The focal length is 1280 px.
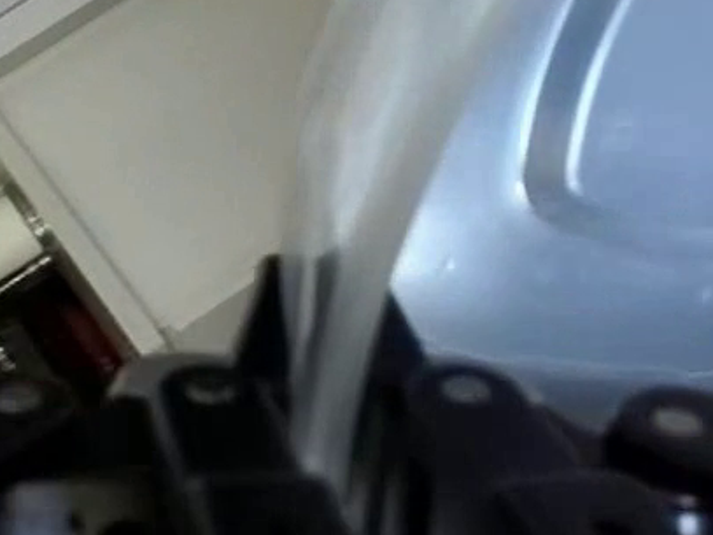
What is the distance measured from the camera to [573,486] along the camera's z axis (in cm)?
11.1

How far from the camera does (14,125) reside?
0.97 m

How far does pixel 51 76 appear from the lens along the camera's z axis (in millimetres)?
973

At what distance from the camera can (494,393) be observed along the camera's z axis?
0.14 m

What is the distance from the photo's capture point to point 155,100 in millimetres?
1005

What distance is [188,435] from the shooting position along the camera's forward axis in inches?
4.67

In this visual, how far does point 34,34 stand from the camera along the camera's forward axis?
2.985 ft
